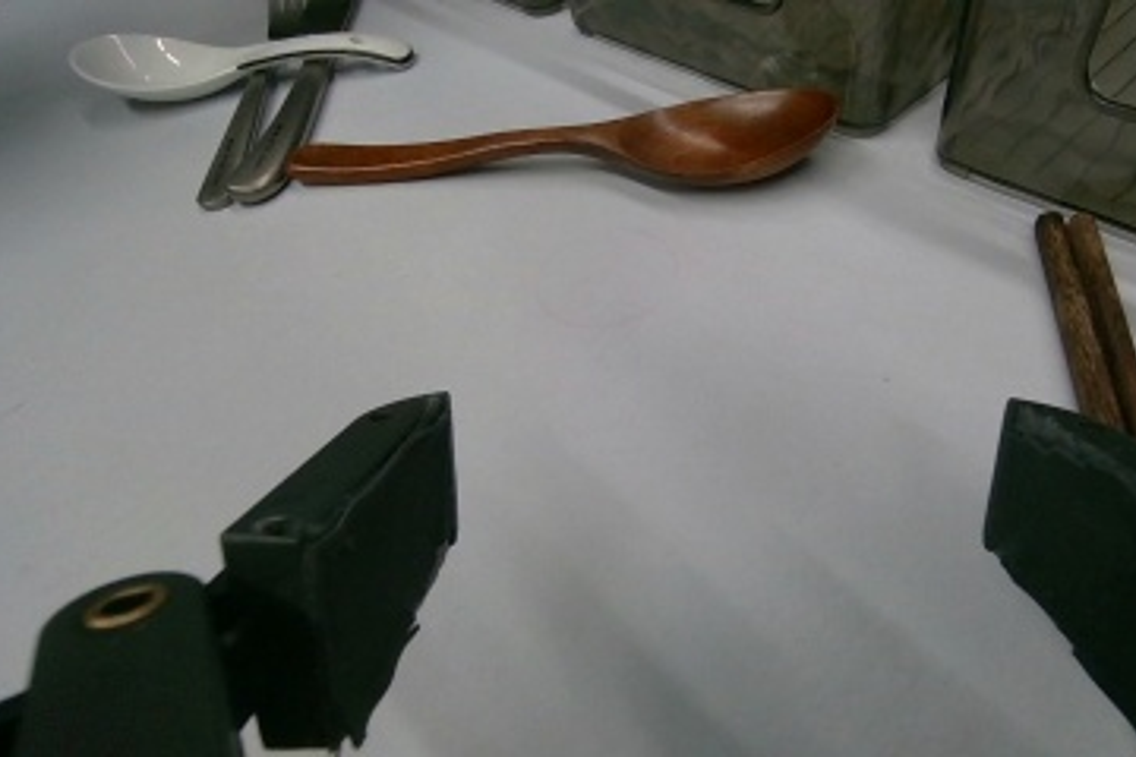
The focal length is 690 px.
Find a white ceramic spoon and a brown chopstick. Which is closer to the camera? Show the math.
White ceramic spoon: pixel (143, 67), depth ≈ 28.0 cm
Brown chopstick: pixel (1112, 386), depth ≈ 14.2 cm
Comparison: 14.2 < 28.0
Closer: brown chopstick
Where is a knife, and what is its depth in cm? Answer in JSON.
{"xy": [260, 181], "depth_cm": 22.9}
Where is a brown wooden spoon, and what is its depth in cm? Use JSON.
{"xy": [724, 140], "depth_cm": 19.6}
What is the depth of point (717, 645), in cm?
12.1
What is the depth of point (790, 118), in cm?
19.4
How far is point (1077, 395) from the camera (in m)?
0.143
